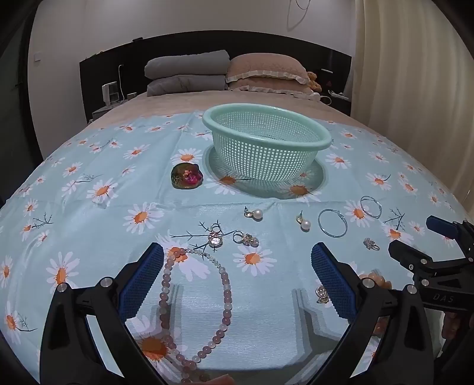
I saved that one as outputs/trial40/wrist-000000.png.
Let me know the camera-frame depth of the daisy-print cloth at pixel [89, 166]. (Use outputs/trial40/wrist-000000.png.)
29.0cm
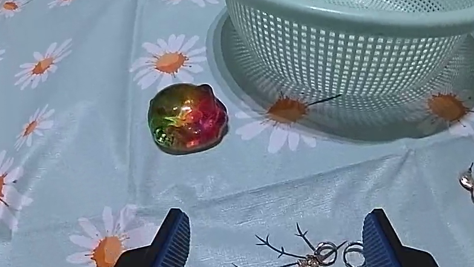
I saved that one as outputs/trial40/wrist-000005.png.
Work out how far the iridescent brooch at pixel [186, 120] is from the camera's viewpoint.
20.0cm
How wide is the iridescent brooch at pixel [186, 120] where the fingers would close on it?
4.6cm
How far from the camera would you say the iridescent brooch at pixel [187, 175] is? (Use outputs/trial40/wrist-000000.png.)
24.2cm
